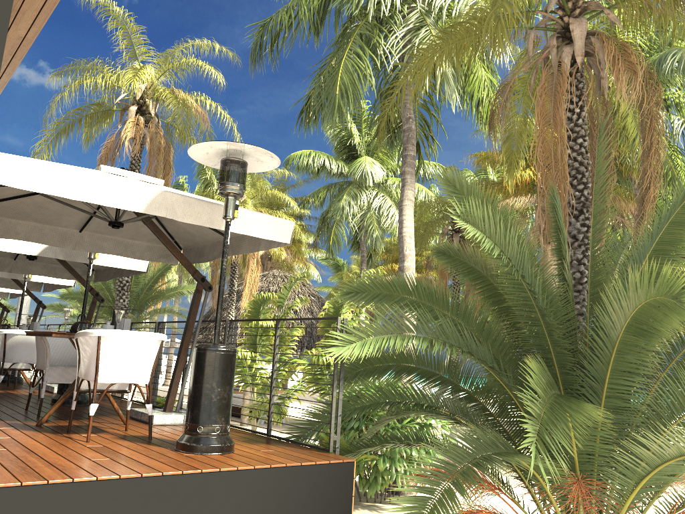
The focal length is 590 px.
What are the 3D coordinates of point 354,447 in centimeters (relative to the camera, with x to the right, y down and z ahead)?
(12, 192, 564)

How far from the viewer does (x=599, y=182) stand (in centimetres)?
529

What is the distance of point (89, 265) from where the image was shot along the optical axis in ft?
22.7

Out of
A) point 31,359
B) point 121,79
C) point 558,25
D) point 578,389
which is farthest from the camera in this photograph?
point 121,79

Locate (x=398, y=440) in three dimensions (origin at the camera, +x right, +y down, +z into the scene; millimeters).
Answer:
(525, 1833, 5578)

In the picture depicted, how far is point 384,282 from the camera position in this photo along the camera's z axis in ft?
19.5

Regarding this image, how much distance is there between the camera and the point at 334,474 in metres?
4.02

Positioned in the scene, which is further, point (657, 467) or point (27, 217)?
point (27, 217)

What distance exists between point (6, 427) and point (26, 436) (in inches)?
19.6

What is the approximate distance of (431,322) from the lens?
16.0ft

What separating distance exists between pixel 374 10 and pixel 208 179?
28918mm

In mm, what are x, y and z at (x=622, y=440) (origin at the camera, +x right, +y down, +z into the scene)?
(2404, 1669, 5094)

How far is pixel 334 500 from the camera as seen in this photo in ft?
13.1

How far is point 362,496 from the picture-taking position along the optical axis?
11.3m

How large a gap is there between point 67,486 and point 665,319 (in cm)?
359

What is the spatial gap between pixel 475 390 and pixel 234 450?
272 cm

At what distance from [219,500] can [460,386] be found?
3120 millimetres

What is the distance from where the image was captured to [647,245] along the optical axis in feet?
15.8

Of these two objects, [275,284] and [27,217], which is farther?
[275,284]

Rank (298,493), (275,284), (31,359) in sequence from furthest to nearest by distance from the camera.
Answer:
(275,284) → (31,359) → (298,493)

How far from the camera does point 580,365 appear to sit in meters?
5.40

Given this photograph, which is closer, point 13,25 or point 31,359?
point 13,25

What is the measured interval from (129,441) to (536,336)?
142 inches
